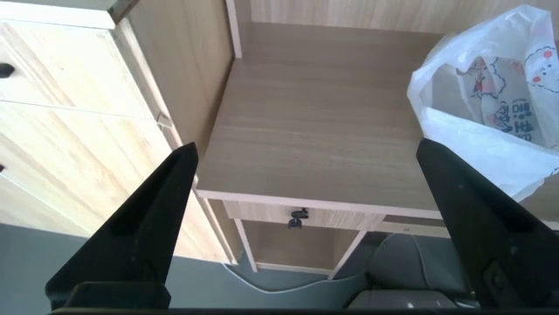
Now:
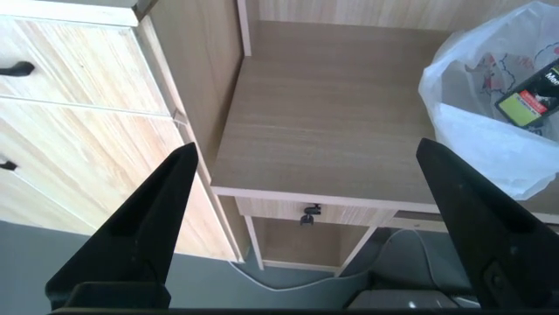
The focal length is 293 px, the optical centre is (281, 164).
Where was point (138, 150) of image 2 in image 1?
[124, 153]
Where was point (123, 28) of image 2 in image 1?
[101, 31]
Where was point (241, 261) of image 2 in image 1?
[234, 263]
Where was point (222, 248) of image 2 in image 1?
[214, 251]
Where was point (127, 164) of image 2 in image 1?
[114, 166]
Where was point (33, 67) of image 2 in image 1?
[13, 69]
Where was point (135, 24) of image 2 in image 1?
[112, 26]
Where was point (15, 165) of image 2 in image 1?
[2, 167]
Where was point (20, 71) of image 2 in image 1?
[0, 73]
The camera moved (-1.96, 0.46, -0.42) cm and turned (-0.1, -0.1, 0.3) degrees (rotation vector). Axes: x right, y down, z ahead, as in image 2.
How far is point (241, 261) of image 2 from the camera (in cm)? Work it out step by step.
Match in image 1: (234, 263)
Lens distortion: small
With the camera's turn undone = (234, 263) rotated by (0.1, 0.1, -0.3) degrees = (235, 263)
Shift in x = 235 - 241 = -6 px, too small to triangulate
Depth by eye ≈ 104.6 cm
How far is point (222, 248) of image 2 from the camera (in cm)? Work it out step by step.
Match in image 1: (214, 251)
Lens distortion: small
With the camera's turn undone = (214, 251) rotated by (0.1, 0.1, -0.3) degrees = (215, 251)
Shift in x = 215 - 222 = -7 px, too small to triangulate
Depth by eye ≈ 91.4 cm
